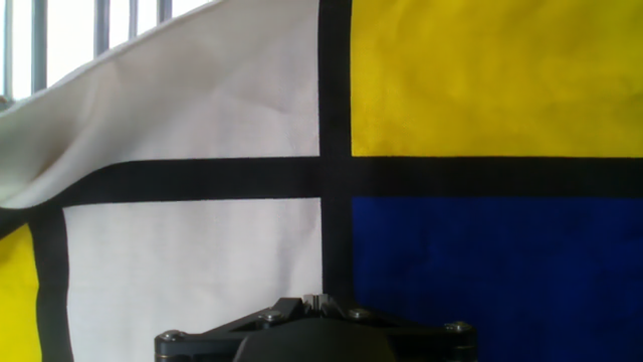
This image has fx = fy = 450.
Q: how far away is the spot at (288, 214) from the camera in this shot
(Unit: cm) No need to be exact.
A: roughly 30 cm
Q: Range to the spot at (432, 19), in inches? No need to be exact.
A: roughly 11 in
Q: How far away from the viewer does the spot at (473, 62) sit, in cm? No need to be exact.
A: roughly 29 cm
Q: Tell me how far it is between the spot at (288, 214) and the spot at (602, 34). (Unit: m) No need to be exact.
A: roughly 0.23 m
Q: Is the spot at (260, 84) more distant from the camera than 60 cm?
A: no
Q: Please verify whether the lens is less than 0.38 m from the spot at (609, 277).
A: yes
